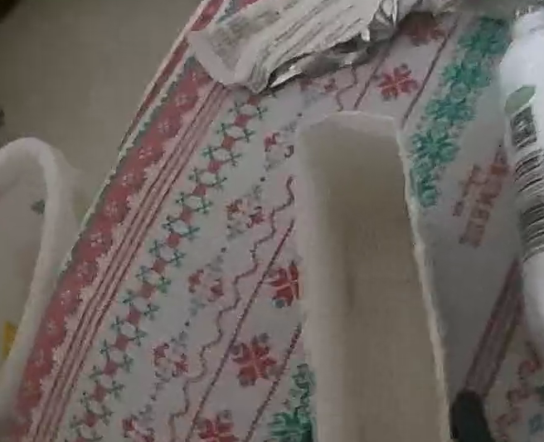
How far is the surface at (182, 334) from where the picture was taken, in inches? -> 7.0 inches.
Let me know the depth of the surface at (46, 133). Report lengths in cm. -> 88.0 centimetres.
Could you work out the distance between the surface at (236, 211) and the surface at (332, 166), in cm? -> 9.0 centimetres.
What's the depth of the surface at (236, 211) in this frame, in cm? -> 18.9 centimetres.
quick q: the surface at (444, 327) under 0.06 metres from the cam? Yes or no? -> No.
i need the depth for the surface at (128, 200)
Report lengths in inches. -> 8.5 inches.
